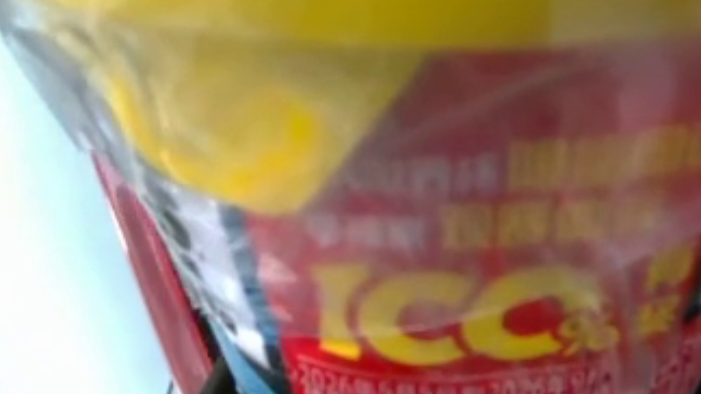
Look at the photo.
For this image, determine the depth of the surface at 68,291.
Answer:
The distance from the camera to the surface at 68,291 is 144 cm.
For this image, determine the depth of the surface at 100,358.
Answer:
The distance from the camera to the surface at 100,358 is 132 cm.
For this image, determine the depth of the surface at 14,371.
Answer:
The distance from the camera to the surface at 14,371 is 134 cm.
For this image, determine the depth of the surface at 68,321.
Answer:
The distance from the camera to the surface at 68,321 is 139 cm.
